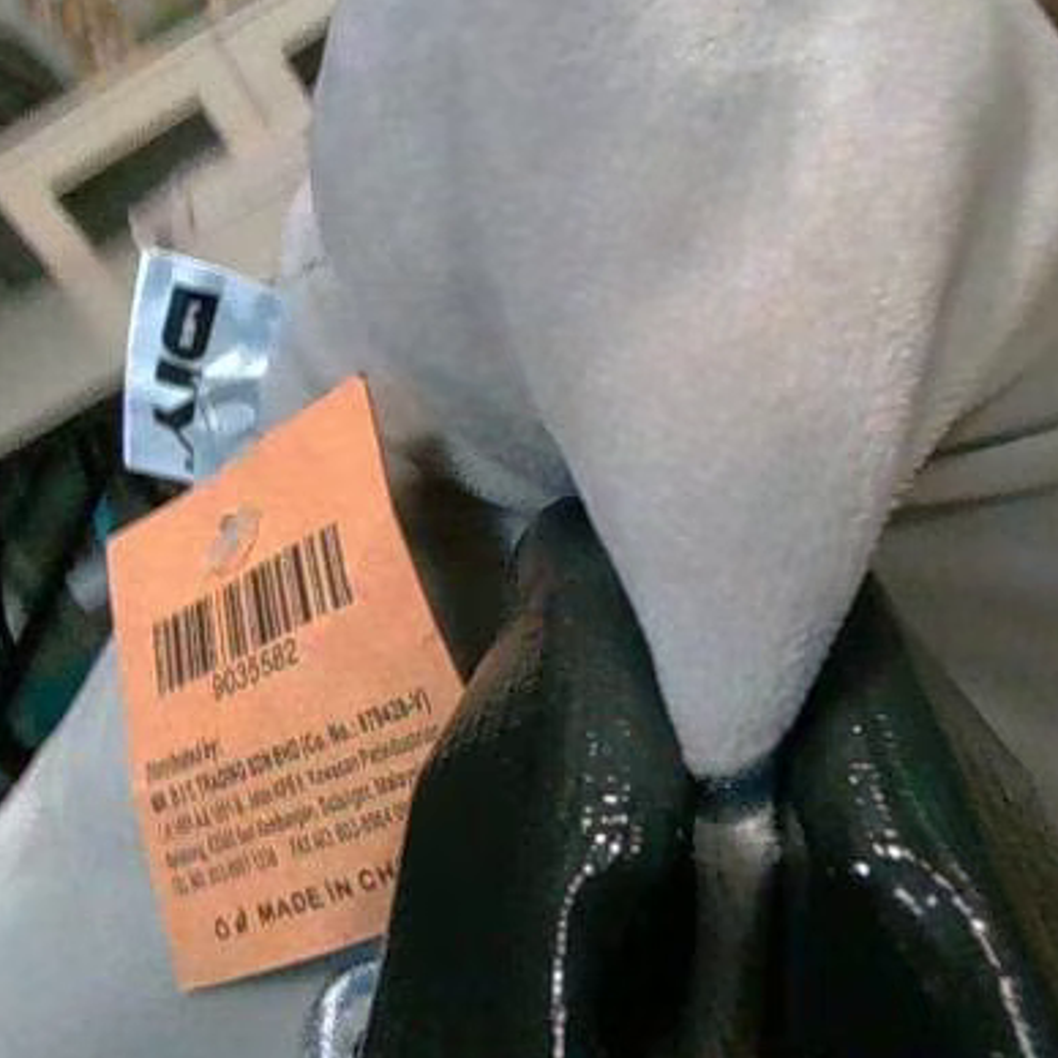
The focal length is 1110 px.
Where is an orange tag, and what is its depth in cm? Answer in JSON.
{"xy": [274, 713], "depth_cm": 10.8}
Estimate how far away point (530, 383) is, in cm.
8.5
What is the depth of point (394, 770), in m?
0.10
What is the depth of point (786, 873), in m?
0.06
